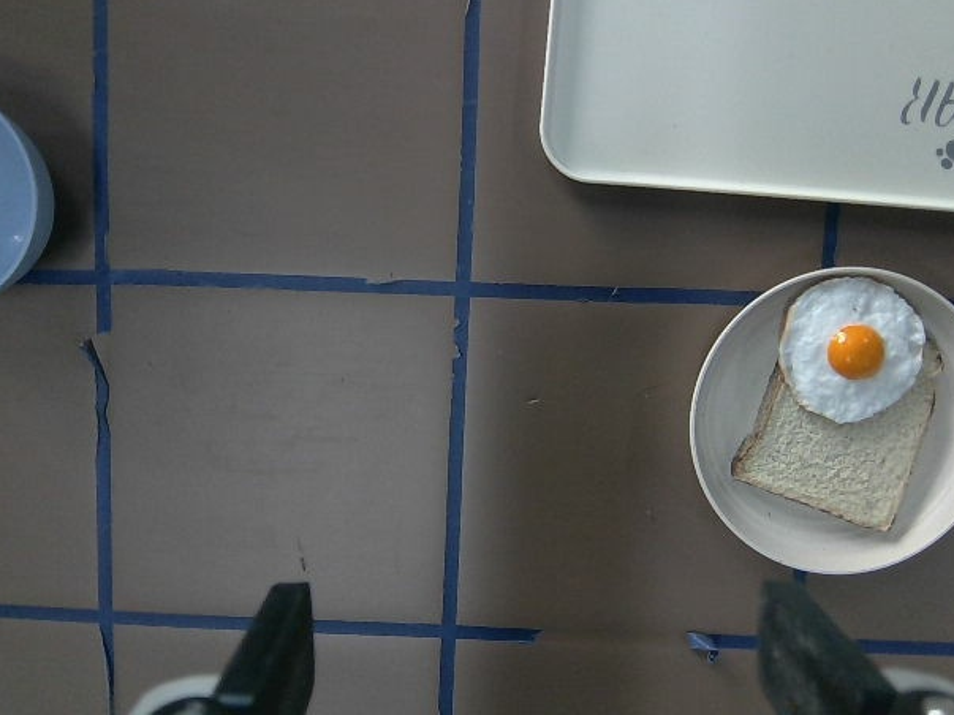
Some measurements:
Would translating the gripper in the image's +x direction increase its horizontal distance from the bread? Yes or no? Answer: No
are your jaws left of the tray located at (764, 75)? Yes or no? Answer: Yes
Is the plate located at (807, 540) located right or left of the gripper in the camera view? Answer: Right
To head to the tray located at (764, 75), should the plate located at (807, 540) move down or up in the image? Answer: Up
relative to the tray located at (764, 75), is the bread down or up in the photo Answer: Down
